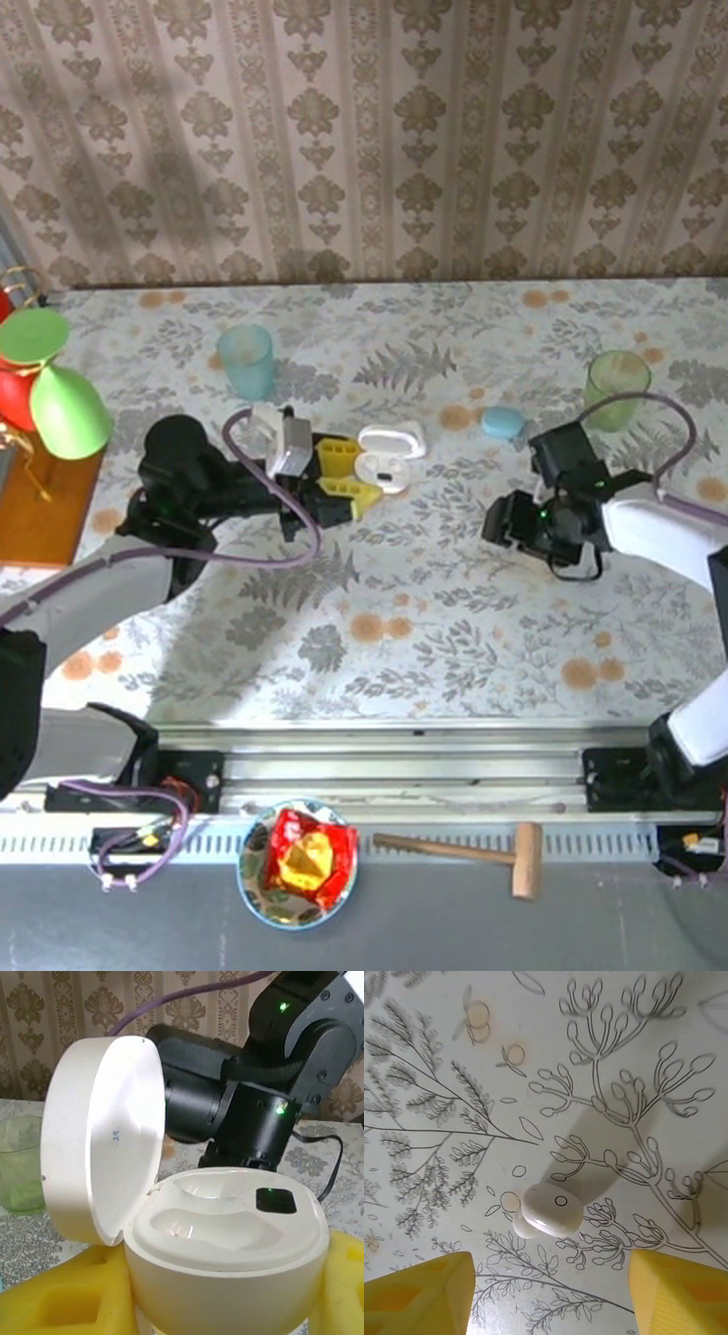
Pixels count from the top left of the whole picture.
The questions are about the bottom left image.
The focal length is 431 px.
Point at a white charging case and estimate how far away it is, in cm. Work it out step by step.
Pixel: (230, 1265)
Endpoints: (49, 1086), (300, 1322)
Size in the image = sqrt((300 - 49)**2 + (1322 - 1086)**2) = 345 px
Physical size ~ 5.8 cm
Distance from the camera = focal length * physical size / size in the image = 431 * 5.8 / 345 = 7.2 cm
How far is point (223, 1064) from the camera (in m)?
0.28
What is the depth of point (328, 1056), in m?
0.27
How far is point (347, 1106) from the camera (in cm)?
76.3
